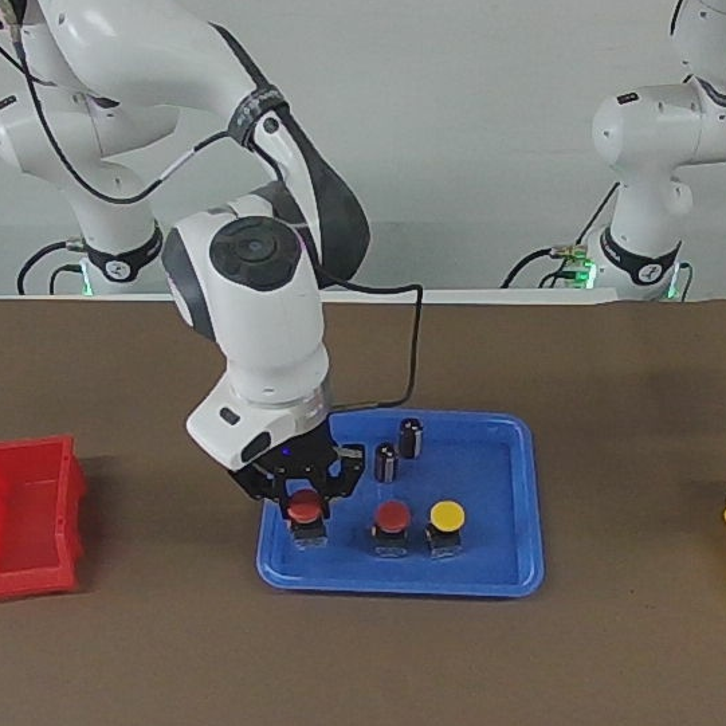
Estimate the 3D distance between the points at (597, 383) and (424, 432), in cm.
26.7
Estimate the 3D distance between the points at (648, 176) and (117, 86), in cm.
75.7
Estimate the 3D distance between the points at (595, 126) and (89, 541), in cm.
86.4
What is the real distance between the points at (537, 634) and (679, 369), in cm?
46.9
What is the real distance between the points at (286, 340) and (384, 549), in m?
0.403
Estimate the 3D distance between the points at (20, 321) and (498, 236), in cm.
114.2
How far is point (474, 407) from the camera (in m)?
1.095
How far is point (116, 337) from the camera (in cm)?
118.9
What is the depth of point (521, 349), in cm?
119.5
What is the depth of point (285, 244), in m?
0.617
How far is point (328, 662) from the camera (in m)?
0.912
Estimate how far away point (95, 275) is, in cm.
132.1
